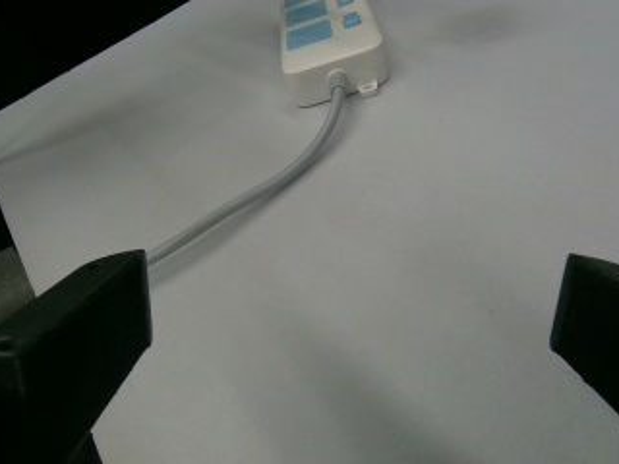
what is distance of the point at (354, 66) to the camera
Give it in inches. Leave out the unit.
10.5
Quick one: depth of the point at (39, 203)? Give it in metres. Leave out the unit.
0.320
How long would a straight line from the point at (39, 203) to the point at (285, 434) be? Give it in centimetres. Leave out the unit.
27.6
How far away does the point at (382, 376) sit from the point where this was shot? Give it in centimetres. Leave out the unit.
15.8
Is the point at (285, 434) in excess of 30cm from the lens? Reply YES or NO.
NO
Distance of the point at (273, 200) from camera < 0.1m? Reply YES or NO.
NO
